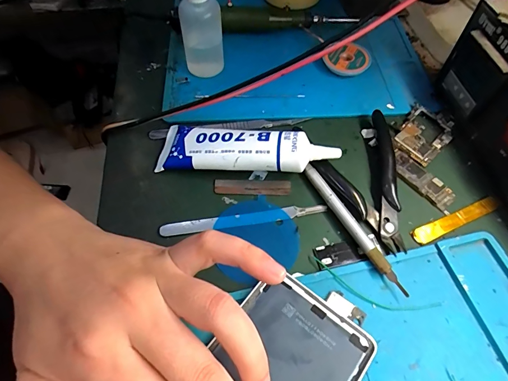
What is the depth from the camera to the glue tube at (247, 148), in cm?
25.2
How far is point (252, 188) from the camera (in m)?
0.250
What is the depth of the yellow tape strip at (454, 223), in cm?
23.9
